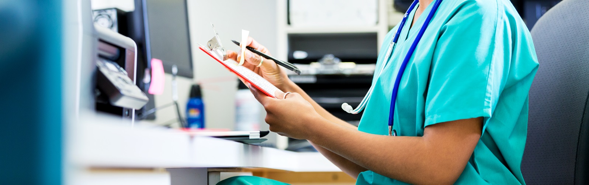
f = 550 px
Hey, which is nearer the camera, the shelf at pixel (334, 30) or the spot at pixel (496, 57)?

The spot at pixel (496, 57)

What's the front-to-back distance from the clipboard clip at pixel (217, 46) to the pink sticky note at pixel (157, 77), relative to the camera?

0.492 m

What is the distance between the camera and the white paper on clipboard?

0.839 m

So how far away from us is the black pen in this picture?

1.009 m

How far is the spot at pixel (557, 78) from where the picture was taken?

0.938 m

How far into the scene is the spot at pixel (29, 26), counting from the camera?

0.453 m

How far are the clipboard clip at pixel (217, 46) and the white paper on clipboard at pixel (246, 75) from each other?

0.092 m

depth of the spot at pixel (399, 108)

0.855 m

